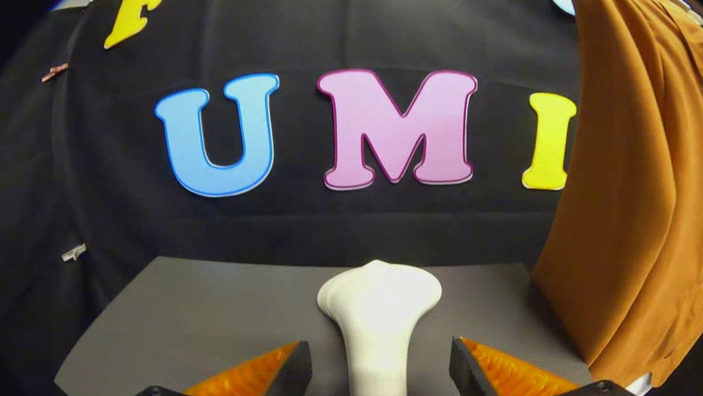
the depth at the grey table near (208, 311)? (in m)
0.266 meters from the camera.
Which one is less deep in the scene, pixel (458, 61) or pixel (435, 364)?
Pixel (435, 364) is closer to the camera.
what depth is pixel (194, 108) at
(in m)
I'd estimate 0.601 meters.
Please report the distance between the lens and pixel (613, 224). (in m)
The depth is 0.137 meters.
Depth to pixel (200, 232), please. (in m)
It's 0.720 meters away.
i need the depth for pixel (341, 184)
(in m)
Close to 0.683 meters.
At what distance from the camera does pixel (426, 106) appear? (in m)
0.615 meters from the camera.
